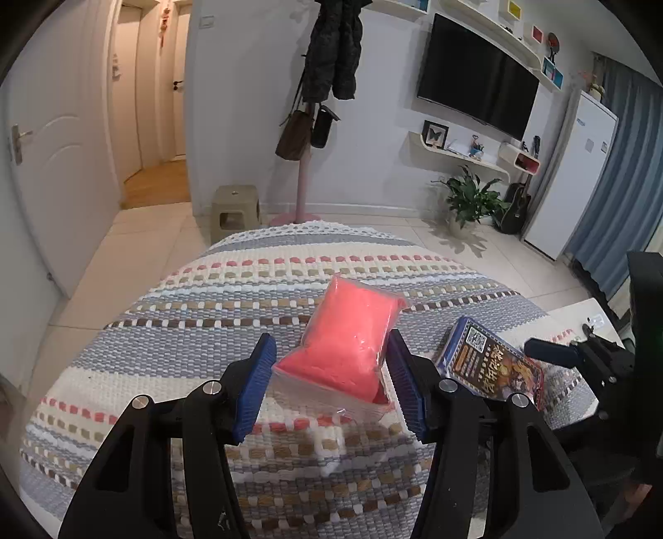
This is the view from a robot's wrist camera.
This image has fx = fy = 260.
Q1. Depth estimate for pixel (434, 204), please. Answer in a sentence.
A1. It's about 1825mm away.

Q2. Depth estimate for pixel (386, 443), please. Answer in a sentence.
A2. It's about 119mm away.

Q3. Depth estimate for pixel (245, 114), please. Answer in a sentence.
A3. It's about 1153mm away.

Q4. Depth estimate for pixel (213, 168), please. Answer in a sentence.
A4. It's about 1332mm away.

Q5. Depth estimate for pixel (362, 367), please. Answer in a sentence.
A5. It's about 107mm away.

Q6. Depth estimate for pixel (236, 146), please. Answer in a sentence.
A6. It's about 1274mm away.

